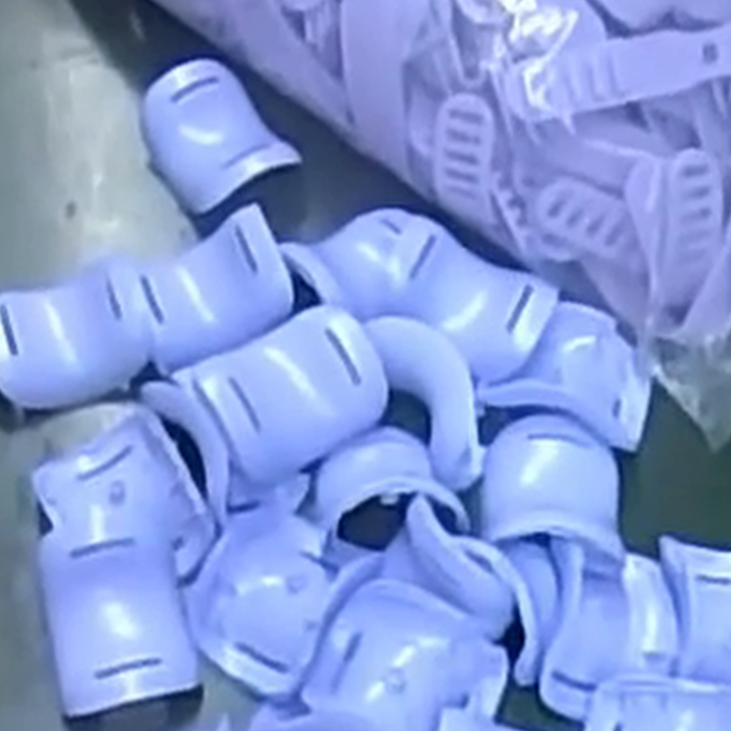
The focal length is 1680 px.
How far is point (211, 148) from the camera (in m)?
0.41
